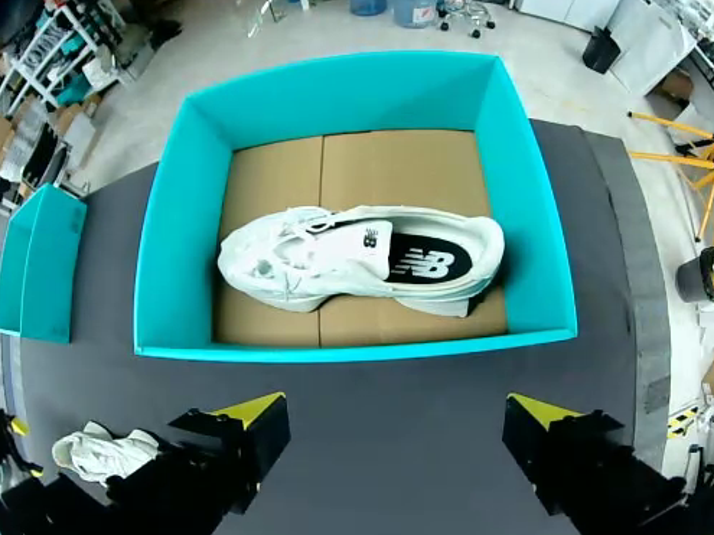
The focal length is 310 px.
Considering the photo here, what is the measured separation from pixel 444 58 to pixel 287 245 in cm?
25.2

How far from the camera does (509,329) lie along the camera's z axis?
0.965ft

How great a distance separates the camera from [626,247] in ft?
1.016

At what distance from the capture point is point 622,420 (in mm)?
252

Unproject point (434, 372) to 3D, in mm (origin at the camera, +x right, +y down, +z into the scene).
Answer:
(84, 115, 309)

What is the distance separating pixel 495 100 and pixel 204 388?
1.624 feet

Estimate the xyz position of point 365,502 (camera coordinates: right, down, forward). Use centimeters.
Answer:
(0.0, 27.5, 28.0)

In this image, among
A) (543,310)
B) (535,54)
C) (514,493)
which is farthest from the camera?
(535,54)

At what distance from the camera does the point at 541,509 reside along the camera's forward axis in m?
0.241

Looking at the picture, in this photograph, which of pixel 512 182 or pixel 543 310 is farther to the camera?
pixel 512 182

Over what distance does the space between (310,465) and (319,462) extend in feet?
0.040

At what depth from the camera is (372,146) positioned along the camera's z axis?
38.1cm

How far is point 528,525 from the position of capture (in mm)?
236

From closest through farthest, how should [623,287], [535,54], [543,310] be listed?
1. [543,310]
2. [623,287]
3. [535,54]

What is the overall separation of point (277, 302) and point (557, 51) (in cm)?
242.4

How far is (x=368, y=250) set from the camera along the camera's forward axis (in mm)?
241

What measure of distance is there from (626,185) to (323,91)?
47.4 cm

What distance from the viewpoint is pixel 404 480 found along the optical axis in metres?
0.281

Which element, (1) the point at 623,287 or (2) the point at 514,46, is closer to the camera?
(1) the point at 623,287

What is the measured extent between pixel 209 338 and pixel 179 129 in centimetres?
25.4

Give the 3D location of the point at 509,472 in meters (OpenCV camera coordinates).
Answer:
(0.174, 0.243, 0.265)

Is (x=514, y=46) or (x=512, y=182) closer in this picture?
(x=512, y=182)

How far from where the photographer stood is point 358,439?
30.1 cm
